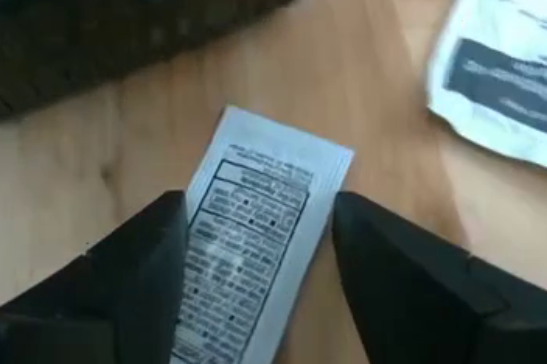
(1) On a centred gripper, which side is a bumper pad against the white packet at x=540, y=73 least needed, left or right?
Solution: Left.
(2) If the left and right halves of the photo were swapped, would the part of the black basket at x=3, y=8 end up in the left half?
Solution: No.
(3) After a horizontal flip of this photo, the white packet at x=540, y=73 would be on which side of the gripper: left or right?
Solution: Left.
